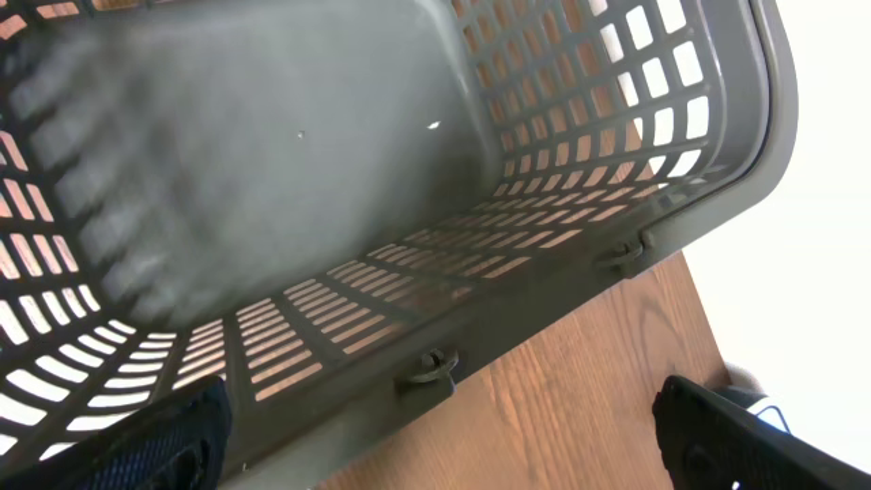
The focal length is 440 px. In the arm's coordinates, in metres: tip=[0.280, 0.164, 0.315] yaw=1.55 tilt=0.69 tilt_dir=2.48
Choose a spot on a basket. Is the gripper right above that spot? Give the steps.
Basket: pixel (331, 185)
Going straight down, the gripper lands at: (348, 353)
Gap right in the picture ≈ 0.046 m, after correcting for the viewing angle (in raw pixels, the point is left of the landing spot)
Gap up in the picture ≈ 0.112 m
Picture right, in the arm's axes = (cos(yaw), sin(yaw)) = (cos(1.55), sin(1.55)) = (0.021, 1.000)
Picture up, in the arm's axes = (-sin(yaw), cos(yaw)) = (-1.000, 0.021)
Move = gap right × picture right + gap up × picture up = 0.046 × (0.021, 1.000) + 0.112 × (-1.000, 0.021) = (-0.111, 0.048) m
New position = tip + move = (0.280, 0.164) + (-0.111, 0.048) = (0.169, 0.212) m
Distance to move = √((-0.111)² + 0.048²) = 0.121 m
Lined up (within 0.02 m)? 0.121 ≥ 0.02, so no
